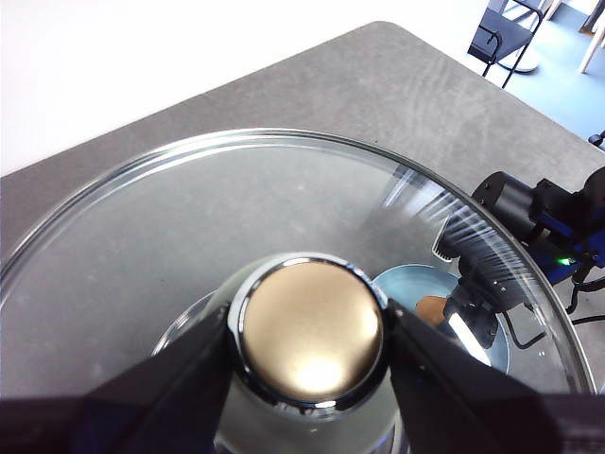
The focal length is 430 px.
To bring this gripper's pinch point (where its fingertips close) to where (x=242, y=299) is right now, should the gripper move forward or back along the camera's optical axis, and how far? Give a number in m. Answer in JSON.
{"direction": "back", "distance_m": 0.023}

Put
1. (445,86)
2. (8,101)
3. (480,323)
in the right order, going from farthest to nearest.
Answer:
(445,86)
(8,101)
(480,323)

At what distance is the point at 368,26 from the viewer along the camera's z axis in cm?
105.7

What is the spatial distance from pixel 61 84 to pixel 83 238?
1.708ft

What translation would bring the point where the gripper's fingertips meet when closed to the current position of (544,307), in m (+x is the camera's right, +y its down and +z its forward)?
(0.106, 0.009, 0.063)

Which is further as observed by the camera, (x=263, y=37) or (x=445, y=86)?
(x=445, y=86)

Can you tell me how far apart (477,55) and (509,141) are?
1.225 m

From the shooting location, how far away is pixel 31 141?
0.636 m

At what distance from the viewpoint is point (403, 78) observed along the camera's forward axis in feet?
3.068

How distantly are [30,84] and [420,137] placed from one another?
0.636 m

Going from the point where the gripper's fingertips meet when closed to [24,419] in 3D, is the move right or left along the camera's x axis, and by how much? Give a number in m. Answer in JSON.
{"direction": "left", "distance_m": 0.036}

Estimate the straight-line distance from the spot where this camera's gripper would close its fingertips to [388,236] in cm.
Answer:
44.3

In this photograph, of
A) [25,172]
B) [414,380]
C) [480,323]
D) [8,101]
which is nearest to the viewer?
[414,380]

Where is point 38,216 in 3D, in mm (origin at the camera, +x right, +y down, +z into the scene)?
(-381, -16, 606)

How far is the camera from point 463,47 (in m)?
1.642

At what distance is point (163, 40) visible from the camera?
68.5 centimetres

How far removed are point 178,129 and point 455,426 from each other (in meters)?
0.750

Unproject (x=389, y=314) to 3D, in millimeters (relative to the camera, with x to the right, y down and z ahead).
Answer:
(22, 24, 118)

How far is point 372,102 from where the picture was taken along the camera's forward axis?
87.2 centimetres

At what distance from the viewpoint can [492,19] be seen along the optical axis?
75.93 inches

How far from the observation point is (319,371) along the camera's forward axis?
0.333ft

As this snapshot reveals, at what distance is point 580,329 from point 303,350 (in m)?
0.657

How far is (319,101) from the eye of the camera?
0.853 metres

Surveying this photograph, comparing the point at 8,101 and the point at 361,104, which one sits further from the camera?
the point at 361,104

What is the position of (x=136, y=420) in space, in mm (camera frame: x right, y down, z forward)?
(-28, 31, 69)

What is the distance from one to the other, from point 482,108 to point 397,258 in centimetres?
50.1
